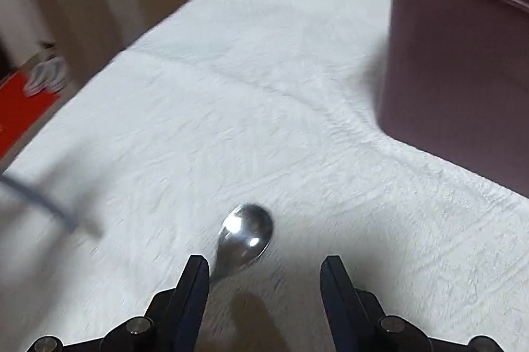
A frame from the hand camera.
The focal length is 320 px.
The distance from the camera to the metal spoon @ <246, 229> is 15.3 centimetres.
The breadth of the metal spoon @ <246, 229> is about 2.3 centimetres.
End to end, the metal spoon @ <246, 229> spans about 3.7 centimetres.
